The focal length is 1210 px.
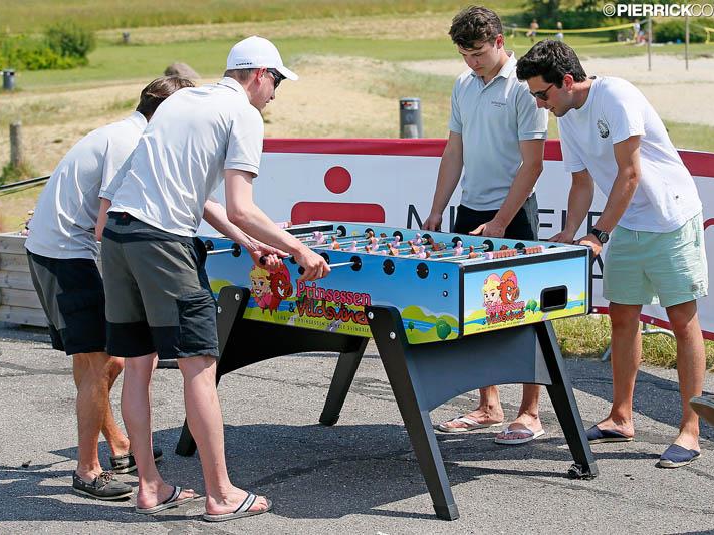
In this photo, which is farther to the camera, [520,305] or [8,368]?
[8,368]

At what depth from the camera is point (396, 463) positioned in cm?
603

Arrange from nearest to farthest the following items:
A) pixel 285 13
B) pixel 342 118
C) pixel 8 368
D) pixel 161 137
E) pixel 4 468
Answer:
pixel 161 137
pixel 4 468
pixel 8 368
pixel 342 118
pixel 285 13

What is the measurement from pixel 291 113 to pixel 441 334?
894 inches

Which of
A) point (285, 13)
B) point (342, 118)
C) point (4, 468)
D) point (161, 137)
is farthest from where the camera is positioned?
point (285, 13)

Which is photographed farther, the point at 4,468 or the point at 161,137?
the point at 4,468

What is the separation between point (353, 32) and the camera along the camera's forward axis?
74.5 metres

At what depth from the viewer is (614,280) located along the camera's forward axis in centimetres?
618

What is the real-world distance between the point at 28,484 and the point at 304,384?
2.27m

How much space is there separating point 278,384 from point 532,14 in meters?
65.2

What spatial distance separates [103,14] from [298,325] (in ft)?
242

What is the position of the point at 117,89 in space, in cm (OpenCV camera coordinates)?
(-653, -485, 3308)

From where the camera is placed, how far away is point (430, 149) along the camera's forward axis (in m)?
9.09

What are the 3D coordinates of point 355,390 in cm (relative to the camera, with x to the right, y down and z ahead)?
(-1, 76, 748)

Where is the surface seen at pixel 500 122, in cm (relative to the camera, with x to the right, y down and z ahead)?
(75, -76, 634)

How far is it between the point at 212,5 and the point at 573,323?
6923 cm

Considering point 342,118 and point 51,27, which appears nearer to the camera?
point 342,118

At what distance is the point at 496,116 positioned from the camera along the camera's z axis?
6331 millimetres

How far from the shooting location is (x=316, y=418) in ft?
22.5

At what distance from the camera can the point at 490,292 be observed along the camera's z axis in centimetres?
515

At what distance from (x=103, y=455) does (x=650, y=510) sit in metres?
2.75

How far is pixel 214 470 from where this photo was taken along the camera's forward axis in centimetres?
514

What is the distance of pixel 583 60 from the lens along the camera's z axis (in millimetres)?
48737
